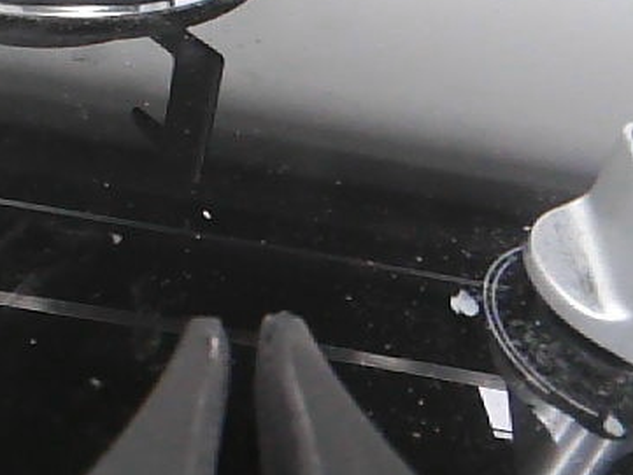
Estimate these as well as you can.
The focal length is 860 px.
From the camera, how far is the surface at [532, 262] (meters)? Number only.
0.184

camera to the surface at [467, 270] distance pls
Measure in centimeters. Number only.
19.8

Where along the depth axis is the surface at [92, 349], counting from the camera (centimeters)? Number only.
15.8

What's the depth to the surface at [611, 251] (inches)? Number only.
6.9

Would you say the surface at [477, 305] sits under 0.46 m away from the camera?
Yes.

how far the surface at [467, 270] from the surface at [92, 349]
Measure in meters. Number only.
0.085

